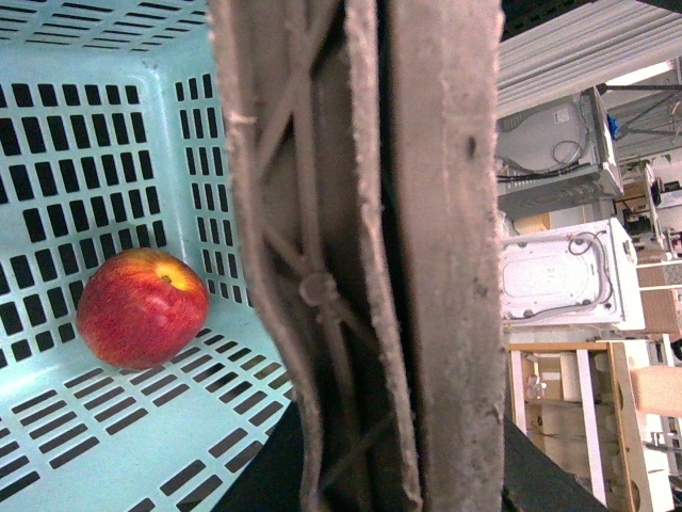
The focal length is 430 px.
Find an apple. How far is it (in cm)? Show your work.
Pixel: (143, 306)
Endpoints: (95, 354), (184, 264)
Span in the image = √((184 - 95)² + (354 - 264)²) = 127 px
Physical span ≈ 7.2 cm
Depth = focal length · physical span / span in the image = 430 · 7.2 / 127 = 24.4 cm
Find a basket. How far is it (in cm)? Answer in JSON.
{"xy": [114, 165], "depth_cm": 29.3}
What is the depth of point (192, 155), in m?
0.307
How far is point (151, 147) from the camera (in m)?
0.309
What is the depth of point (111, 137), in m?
0.288
